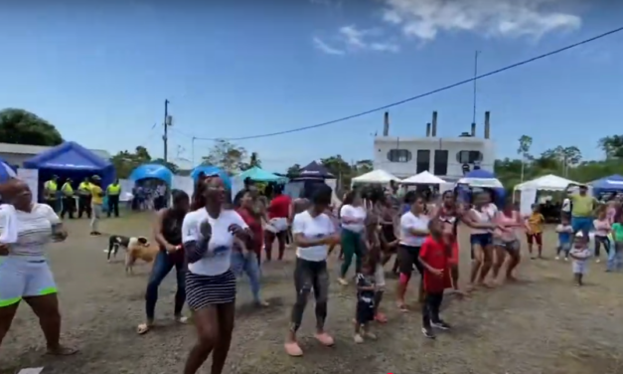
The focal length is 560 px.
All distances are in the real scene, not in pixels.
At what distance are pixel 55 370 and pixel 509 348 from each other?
396 cm

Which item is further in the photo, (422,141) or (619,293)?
(422,141)

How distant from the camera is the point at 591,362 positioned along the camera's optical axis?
4918 mm

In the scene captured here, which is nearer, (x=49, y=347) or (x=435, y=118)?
(x=49, y=347)

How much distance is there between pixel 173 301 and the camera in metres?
6.77

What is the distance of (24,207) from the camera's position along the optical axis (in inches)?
169

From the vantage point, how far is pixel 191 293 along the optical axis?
363 cm

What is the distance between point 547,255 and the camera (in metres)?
12.6

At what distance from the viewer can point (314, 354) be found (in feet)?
15.9

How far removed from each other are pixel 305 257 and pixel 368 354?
105 cm

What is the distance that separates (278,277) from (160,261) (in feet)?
11.4

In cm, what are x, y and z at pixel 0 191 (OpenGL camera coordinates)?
(-239, -3, -429)

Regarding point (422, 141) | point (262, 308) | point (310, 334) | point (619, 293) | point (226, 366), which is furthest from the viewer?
point (422, 141)

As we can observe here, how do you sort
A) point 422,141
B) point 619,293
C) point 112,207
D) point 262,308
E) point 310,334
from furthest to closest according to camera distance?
point 422,141 → point 112,207 → point 619,293 → point 262,308 → point 310,334

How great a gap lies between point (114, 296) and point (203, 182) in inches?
157

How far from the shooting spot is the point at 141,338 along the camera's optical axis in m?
5.27

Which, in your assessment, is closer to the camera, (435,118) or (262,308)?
(262,308)

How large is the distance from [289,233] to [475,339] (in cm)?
659

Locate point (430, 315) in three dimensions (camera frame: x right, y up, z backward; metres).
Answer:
(1.21, -1.31, -5.66)

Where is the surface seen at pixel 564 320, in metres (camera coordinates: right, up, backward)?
(2.88, -1.52, -6.34)

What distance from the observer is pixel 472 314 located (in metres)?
6.45

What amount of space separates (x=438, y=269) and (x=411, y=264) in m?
1.14

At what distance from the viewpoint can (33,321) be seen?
18.8 feet
